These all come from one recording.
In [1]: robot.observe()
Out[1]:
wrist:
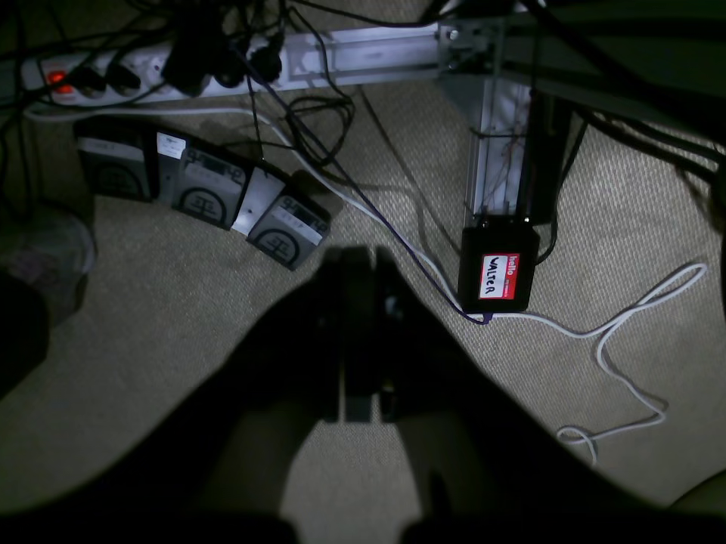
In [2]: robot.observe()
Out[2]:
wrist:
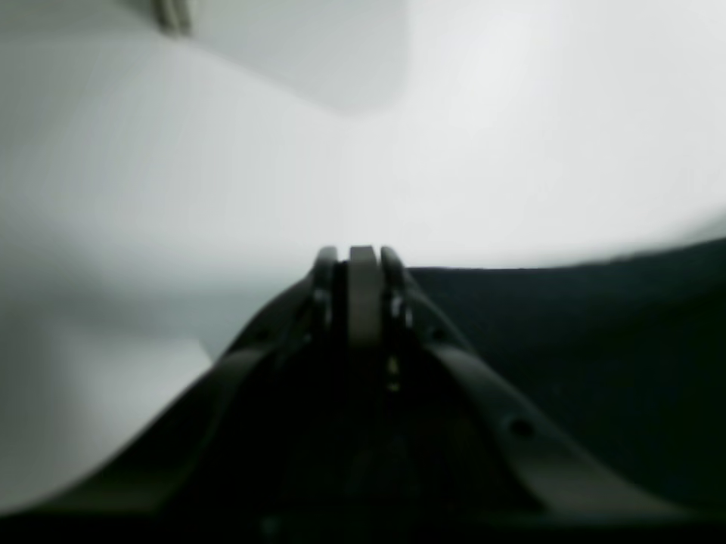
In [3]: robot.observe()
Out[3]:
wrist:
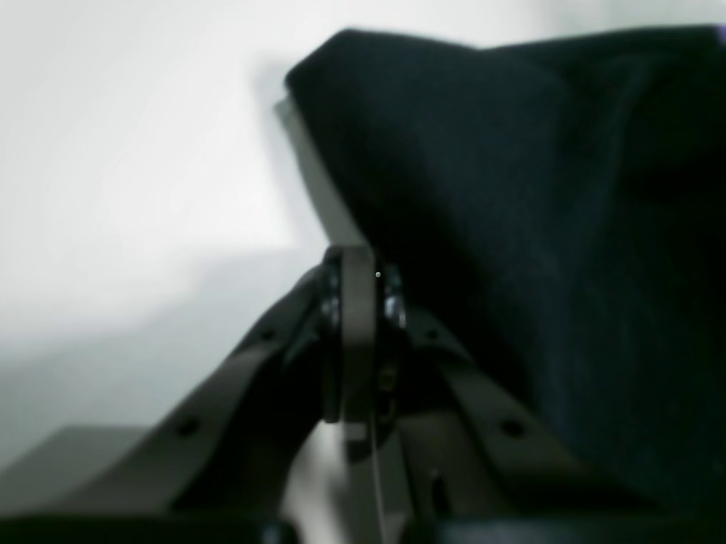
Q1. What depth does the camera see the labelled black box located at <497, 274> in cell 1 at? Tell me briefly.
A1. About 22.8 in.

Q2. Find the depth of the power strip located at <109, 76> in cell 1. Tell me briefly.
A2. Maybe 18.2 in.

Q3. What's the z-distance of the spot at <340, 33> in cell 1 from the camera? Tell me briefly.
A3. About 18.1 in.

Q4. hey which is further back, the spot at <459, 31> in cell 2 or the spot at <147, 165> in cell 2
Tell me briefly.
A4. The spot at <459, 31> in cell 2 is the farther one.

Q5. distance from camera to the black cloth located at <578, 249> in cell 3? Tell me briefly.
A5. It's 5.2 in away.

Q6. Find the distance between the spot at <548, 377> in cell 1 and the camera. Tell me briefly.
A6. About 33.1 in.

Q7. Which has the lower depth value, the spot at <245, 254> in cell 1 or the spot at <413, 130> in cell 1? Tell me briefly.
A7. The spot at <413, 130> in cell 1, I think.

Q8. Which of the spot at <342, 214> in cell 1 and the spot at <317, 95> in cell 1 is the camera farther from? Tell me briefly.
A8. The farther one is the spot at <342, 214> in cell 1.

